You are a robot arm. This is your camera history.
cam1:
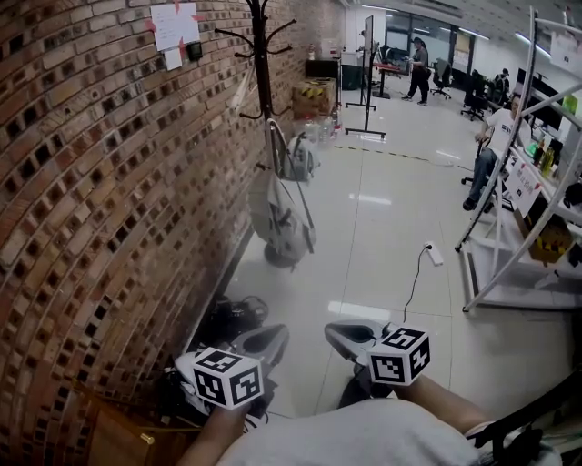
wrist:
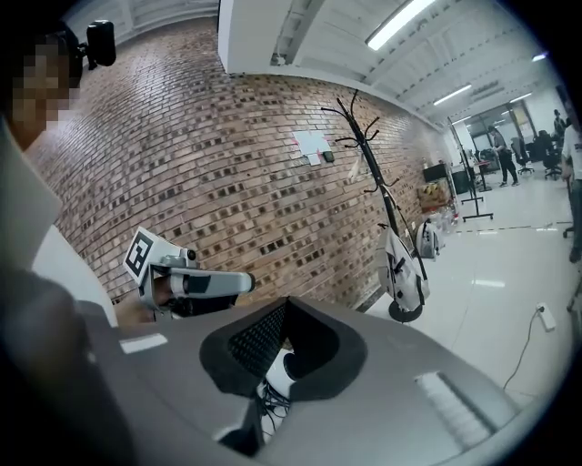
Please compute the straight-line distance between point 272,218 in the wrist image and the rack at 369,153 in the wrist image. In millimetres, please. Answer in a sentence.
The 3D distance between point 272,218 in the wrist image and the rack at 369,153 in the wrist image comes to 774mm.

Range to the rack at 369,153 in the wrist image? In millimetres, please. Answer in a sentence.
The z-distance from the camera to the rack at 369,153 in the wrist image is 767mm.

